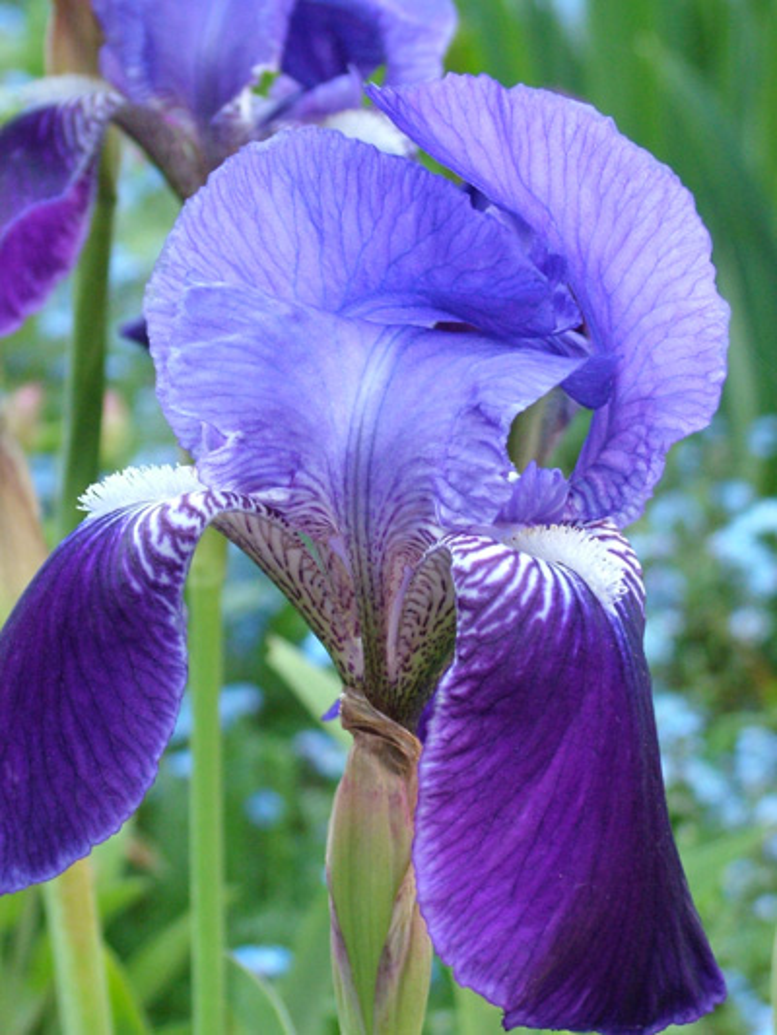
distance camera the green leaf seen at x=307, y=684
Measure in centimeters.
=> I'd say 49.8cm.
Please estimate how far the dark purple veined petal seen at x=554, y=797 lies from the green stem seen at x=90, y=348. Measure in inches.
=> roughly 7.2in
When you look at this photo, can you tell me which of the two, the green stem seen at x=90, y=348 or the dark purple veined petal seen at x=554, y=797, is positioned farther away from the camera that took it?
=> It would be the green stem.
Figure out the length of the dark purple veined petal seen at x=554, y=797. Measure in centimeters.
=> I make the dark purple veined petal seen at x=554, y=797 about 7.6cm.
